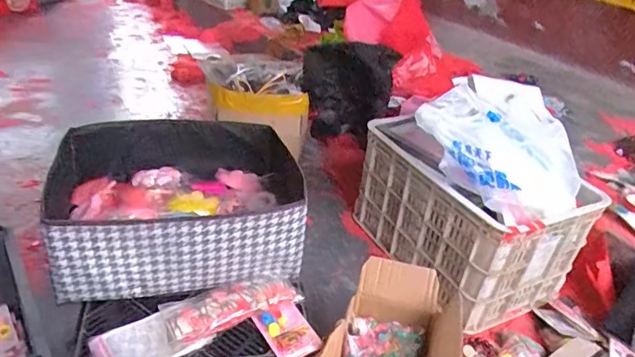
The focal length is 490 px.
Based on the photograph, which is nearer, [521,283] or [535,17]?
[521,283]

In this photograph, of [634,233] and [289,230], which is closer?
[289,230]

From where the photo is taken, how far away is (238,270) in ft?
2.790

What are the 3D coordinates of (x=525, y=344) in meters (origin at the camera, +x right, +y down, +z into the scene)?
(0.444, 0.355, 1.040)

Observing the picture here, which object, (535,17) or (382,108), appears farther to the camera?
(535,17)

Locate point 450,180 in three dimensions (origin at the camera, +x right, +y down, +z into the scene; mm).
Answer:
(283, 3, 1042)

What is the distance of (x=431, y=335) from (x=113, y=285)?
54.7 cm

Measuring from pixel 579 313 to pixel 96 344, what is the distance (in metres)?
1.064

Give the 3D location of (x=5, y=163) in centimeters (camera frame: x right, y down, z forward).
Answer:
(-97.5, -4.8, 152.6)

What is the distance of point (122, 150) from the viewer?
102.9cm

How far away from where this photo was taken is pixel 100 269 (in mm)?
777

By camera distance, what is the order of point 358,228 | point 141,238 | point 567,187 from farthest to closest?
point 358,228 → point 567,187 → point 141,238

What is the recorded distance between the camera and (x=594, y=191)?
43.42 inches

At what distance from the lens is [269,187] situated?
41.88 inches

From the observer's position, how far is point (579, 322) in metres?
1.140

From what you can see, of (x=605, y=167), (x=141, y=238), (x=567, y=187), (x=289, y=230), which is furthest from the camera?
(x=605, y=167)

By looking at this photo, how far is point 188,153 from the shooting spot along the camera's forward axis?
109.8 cm

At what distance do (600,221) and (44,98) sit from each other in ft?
6.678

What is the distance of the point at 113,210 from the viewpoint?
90.8cm

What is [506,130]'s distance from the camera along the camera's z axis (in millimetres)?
1086

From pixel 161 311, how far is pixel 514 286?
750mm

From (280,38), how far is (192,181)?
145.3 cm

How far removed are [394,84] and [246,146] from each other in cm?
68.6
